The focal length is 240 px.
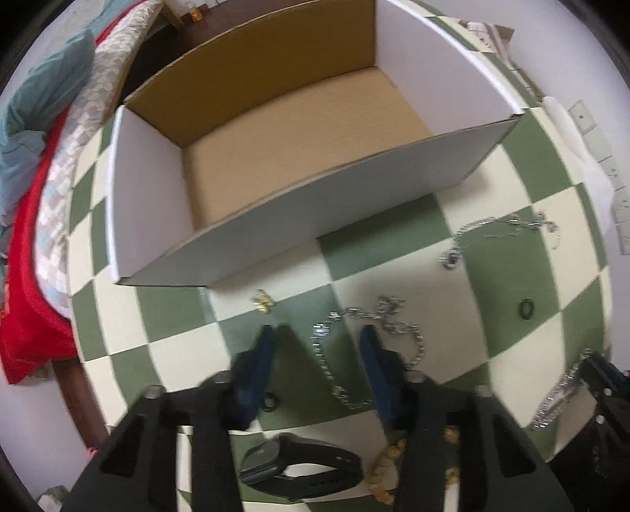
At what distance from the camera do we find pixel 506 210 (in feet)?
0.39

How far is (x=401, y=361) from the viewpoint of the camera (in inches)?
3.45

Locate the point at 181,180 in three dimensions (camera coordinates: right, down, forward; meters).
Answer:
(-0.099, -0.063, 0.147)

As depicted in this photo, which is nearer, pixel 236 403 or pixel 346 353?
pixel 236 403

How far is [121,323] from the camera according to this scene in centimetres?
15.7

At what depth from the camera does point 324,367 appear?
13.0 centimetres

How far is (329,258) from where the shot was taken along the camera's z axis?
0.13 m

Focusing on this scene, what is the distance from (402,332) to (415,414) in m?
0.07

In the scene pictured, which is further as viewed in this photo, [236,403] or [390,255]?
[390,255]

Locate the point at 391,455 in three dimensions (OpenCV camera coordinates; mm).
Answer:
(47, 119, 113)

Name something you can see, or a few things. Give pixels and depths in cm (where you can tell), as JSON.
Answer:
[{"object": "small gold earring", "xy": [262, 302], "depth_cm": 13.7}, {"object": "thin silver bracelet", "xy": [321, 330]}, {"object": "black ring", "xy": [269, 402]}, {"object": "open white cardboard box", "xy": [276, 221], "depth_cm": 8.6}, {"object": "black watch band", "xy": [299, 469]}]

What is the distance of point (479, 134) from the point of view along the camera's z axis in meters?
0.07

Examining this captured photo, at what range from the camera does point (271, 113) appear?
146 millimetres

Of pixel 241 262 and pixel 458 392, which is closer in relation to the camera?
pixel 458 392

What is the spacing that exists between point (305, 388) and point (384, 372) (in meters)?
0.07

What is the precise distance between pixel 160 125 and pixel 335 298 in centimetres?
16.9

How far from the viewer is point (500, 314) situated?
0.379 ft

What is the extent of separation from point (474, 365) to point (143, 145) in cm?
24.6
